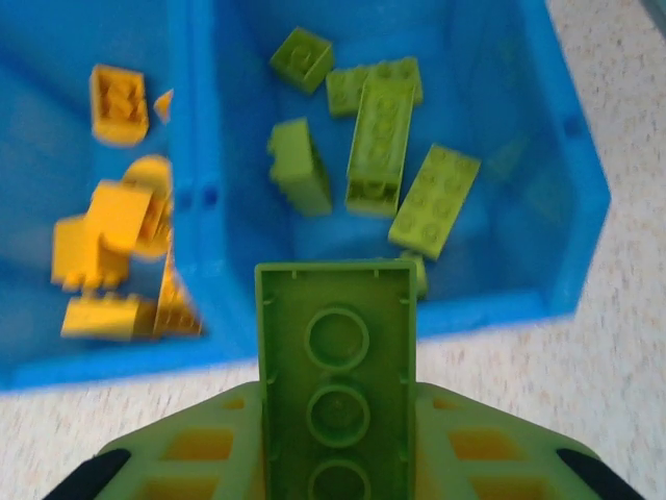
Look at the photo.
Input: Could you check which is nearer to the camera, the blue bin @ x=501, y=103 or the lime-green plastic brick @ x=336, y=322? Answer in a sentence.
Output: In the comparison between the blue bin @ x=501, y=103 and the lime-green plastic brick @ x=336, y=322, the closer to the camera is the lime-green plastic brick.
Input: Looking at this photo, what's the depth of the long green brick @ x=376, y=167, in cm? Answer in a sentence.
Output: The long green brick @ x=376, y=167 has a depth from the camera of 24.0 centimetres.
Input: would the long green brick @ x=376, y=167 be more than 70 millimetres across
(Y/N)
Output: N
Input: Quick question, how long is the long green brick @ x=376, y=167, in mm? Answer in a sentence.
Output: Physically, the long green brick @ x=376, y=167 is about 82 millimetres in length.
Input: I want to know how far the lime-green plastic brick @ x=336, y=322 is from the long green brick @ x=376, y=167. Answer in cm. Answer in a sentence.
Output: The Euclidean distance from the lime-green plastic brick @ x=336, y=322 to the long green brick @ x=376, y=167 measures 17.4 centimetres.
